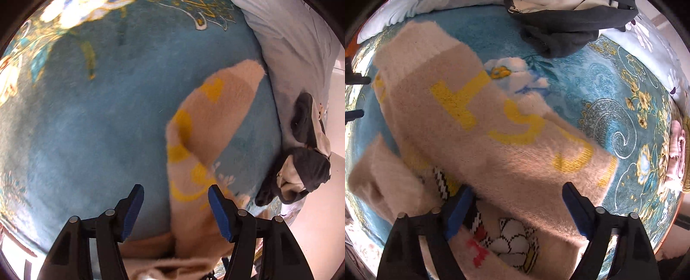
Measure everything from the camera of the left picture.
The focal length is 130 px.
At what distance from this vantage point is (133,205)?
0.272ft

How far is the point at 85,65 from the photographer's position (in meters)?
0.093

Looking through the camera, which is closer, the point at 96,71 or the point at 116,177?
the point at 96,71

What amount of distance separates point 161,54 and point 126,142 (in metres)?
0.104

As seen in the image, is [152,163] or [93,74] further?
[152,163]

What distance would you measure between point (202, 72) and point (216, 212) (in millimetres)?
153

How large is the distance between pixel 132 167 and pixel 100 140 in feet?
0.153

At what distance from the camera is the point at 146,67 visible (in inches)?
4.58

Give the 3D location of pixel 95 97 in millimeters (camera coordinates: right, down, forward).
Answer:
(-80, -53, 108)

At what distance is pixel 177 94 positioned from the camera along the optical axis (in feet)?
0.456

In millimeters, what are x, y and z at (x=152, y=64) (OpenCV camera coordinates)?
(-24, -93, 118)

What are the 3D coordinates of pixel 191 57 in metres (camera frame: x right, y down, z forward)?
(0.019, -0.113, 0.130)

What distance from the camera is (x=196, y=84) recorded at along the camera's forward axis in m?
0.144

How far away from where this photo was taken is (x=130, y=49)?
0.338 feet

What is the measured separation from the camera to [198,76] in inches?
5.57

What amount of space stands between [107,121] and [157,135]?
56mm

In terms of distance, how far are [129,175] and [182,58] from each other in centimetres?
14.9

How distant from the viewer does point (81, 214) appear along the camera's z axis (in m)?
0.131

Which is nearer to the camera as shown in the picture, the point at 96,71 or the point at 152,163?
the point at 96,71

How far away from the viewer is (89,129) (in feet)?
0.378

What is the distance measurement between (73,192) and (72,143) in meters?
0.061
